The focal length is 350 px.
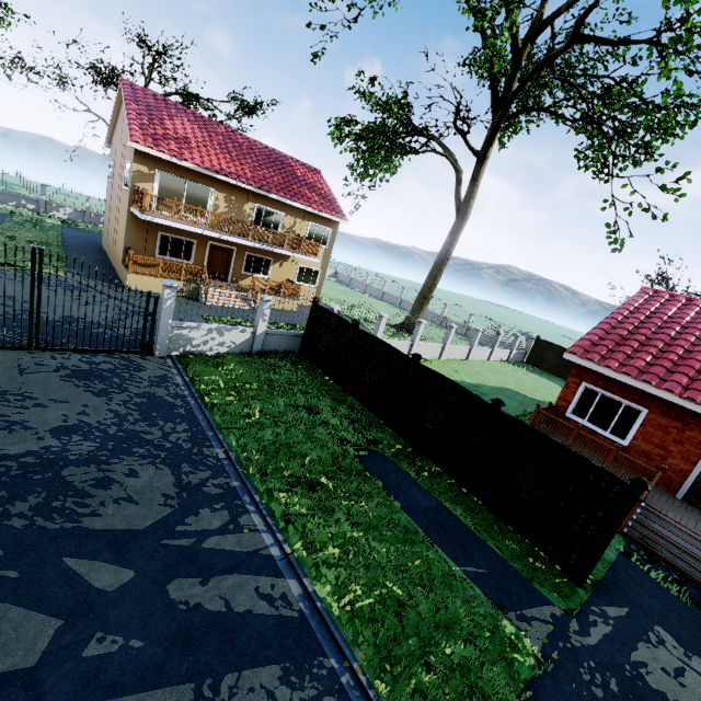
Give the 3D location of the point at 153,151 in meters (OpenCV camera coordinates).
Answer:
(-9.59, -9.70, 17.09)

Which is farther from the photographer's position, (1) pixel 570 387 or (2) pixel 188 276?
(2) pixel 188 276

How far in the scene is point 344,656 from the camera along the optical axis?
486 cm

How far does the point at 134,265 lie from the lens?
19.0 metres

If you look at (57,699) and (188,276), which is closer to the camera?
(57,699)

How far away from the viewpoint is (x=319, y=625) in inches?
203

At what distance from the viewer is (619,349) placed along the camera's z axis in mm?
12133

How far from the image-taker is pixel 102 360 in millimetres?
10273

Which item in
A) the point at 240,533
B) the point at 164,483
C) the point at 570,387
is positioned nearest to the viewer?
the point at 240,533

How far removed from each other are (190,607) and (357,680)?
2.46 m

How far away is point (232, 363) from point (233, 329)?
4.38ft

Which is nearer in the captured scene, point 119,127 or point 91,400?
point 91,400

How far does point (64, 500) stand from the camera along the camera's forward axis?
5.78 metres

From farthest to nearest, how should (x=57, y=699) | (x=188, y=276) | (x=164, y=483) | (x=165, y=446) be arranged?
(x=188, y=276)
(x=165, y=446)
(x=164, y=483)
(x=57, y=699)

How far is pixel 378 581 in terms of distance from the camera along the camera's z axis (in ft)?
19.8

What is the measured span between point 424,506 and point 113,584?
6033 mm

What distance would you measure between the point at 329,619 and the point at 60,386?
26.8 feet

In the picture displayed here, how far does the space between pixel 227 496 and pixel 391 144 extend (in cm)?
2418

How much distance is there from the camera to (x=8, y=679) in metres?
3.68

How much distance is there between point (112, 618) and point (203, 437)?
418cm

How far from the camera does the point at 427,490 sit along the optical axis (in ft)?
29.1

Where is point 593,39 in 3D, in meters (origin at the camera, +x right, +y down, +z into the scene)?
(9.56, -12.24, 13.81)

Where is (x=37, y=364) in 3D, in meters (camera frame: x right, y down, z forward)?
(-8.16, 0.36, 9.15)
